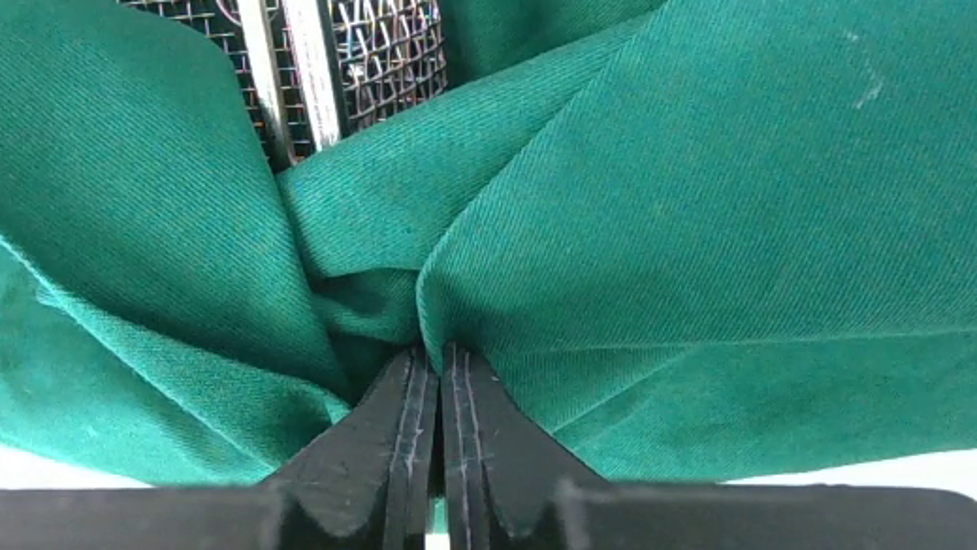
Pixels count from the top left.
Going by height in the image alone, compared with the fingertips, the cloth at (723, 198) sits higher.
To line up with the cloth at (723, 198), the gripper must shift right.
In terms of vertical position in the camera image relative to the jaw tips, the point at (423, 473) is further down.
